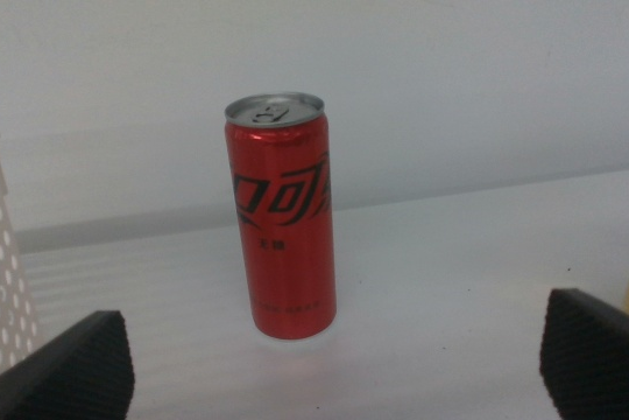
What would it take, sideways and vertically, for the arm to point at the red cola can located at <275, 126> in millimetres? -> 23 to the left and 11 up
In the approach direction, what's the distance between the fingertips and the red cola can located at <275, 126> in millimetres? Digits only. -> 167
